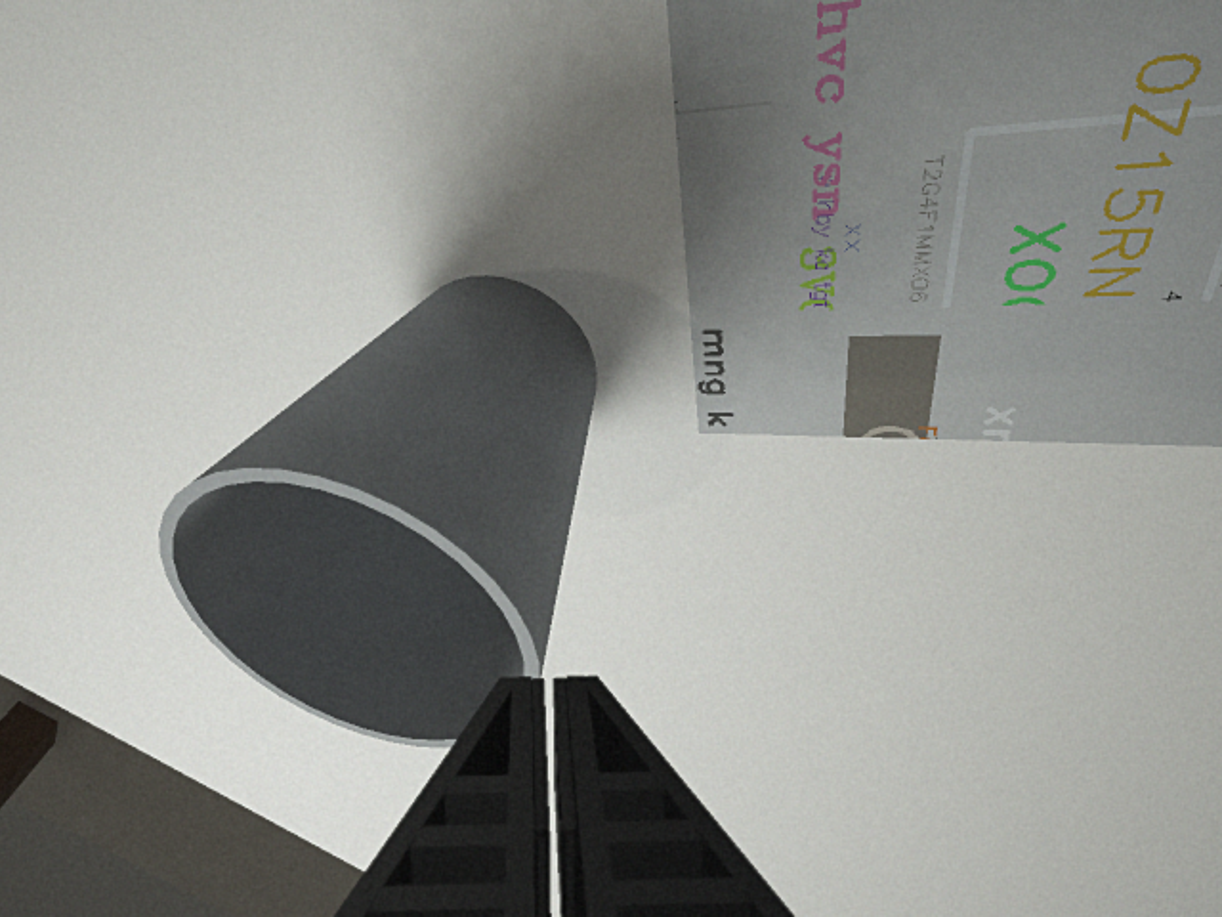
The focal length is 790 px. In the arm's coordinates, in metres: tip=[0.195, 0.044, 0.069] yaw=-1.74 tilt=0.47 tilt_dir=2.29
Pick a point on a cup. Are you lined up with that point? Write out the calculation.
Cup: pixel (426, 455)
Going straight down, the gripper lands at: (688, 292)
Offset right in the image ≈ -0.036 m
Offset up in the image ≈ 0.005 m, after correcting for the viewing angle (in raw pixels, the point is below the landing spot)
Image right, in the arm's axes = (cos(yaw), sin(yaw)) = (cos(-1.74), sin(-1.74)) = (-0.168, -0.986)
Image up, in the arm's axes = (-sin(yaw), cos(yaw)) = (0.986, -0.168)
Move = offset right × image right + offset up × image up = -0.036 × (-0.168, -0.986) + 0.005 × (0.986, -0.168) = (0.011, 0.035) m
New position = tip + move = (0.195, 0.044) + (0.011, 0.035) = (0.206, 0.079) m
Length of the move = √(0.011² + 0.035²) = 0.037 m
Lined up (within 0.02 m)? 0.037 ≥ 0.02, so no
